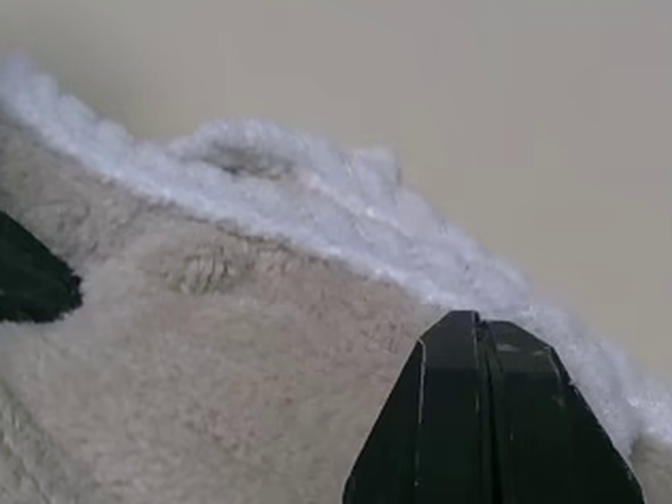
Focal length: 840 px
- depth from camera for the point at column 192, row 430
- Maybe 124 mm.
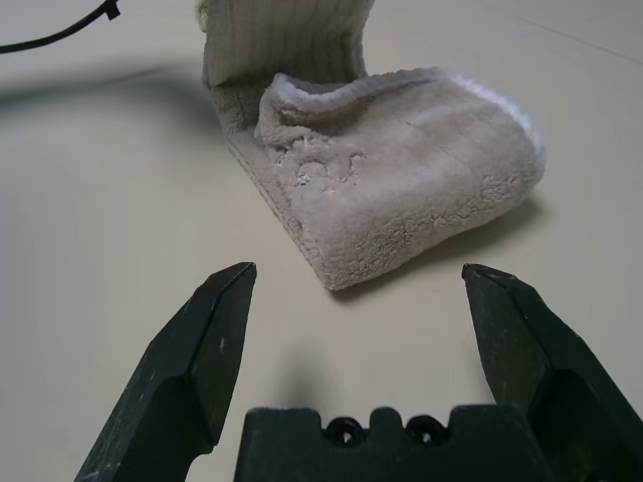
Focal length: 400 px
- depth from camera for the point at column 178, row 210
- Maybe 205 mm.
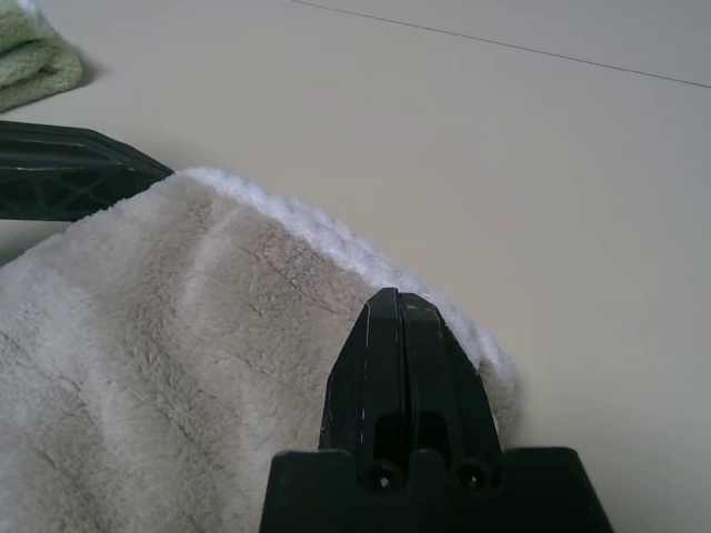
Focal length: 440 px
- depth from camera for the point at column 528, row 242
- Maybe 182 mm.
